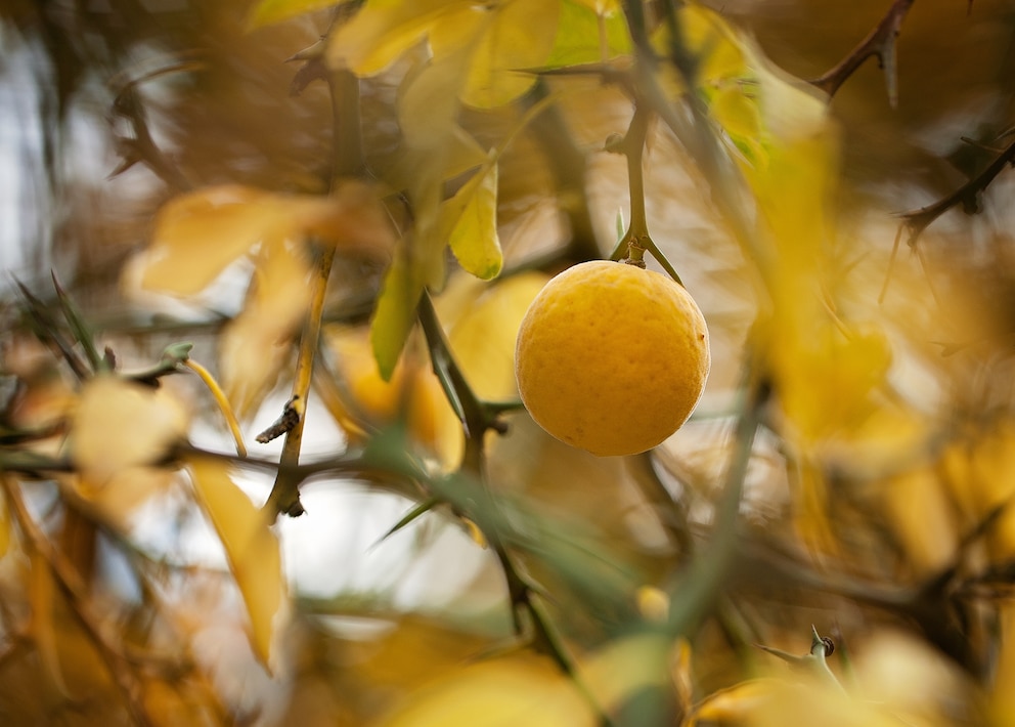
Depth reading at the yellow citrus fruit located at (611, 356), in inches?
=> 9.6in
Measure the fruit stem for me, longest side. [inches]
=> 1.3in
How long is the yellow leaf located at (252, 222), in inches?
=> 1.9in
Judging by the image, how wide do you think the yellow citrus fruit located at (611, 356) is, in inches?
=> 1.5in
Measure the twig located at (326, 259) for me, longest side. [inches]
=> 4.1in
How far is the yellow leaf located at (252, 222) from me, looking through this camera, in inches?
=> 9.8in
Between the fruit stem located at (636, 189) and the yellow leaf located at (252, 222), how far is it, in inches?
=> 3.0in
